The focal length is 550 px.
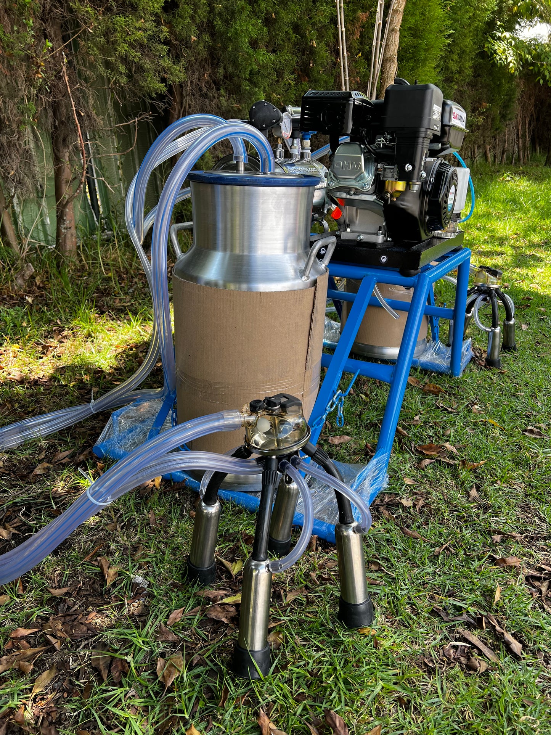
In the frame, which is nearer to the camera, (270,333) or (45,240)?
(270,333)

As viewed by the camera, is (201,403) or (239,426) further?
(201,403)

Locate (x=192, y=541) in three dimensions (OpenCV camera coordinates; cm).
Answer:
(-23, 49, 153)

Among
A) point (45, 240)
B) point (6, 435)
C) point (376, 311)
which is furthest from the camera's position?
point (45, 240)

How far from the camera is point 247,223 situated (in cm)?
163

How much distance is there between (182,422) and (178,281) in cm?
52

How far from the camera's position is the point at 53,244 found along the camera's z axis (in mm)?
4094

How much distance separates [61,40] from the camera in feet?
11.1

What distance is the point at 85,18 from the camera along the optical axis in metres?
3.26

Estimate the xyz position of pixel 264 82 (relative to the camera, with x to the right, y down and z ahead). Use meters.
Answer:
(-0.09, -2.21, 4.24)

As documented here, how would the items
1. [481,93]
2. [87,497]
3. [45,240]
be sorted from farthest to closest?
[481,93], [45,240], [87,497]

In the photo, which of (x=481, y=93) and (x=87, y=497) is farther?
(x=481, y=93)

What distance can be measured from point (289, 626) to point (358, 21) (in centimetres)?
558

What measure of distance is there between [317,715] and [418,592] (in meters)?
0.50

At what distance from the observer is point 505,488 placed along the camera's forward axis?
6.87 ft

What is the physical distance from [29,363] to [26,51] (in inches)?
70.6

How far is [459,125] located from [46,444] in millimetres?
2190

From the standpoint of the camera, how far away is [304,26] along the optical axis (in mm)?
4578

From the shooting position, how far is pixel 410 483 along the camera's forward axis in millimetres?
2121

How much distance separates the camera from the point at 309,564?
5.62 feet

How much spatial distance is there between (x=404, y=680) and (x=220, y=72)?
4.05 metres

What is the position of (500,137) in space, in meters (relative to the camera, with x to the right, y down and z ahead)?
(4.22, -4.31, 10.24)

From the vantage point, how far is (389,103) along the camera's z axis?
1985 mm
